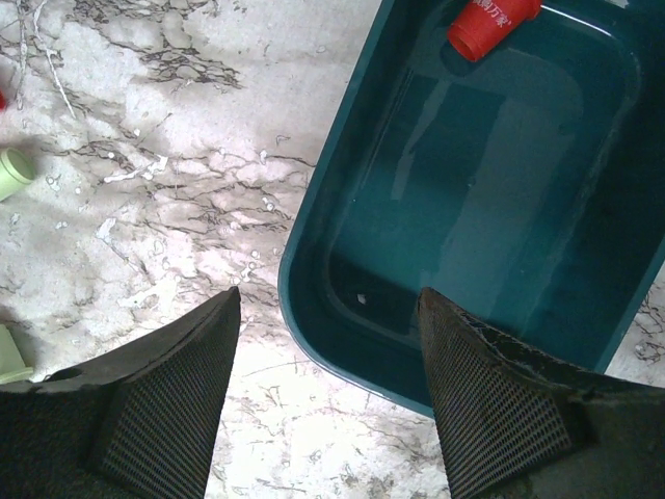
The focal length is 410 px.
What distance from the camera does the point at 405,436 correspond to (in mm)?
273

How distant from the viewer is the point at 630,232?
0.670 feet

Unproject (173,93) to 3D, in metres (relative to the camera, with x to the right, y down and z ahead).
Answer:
(-0.104, -0.103, 0.262)

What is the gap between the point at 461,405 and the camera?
0.320ft

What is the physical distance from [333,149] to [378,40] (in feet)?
0.18

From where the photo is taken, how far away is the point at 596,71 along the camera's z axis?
235mm

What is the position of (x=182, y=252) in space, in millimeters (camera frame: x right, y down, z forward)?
(-102, 0, 272)

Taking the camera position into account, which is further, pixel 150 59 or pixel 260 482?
pixel 260 482

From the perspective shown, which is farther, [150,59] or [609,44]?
[150,59]

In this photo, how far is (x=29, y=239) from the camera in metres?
0.28

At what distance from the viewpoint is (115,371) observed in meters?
0.08

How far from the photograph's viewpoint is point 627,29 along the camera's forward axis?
0.22 m

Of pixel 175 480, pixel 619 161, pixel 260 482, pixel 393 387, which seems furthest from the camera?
pixel 260 482

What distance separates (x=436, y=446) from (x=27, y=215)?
1.052ft

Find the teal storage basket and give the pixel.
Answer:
[312,250]

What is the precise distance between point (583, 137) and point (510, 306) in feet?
0.36

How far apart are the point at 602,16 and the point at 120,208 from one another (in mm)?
314

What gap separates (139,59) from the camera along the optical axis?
0.858 ft
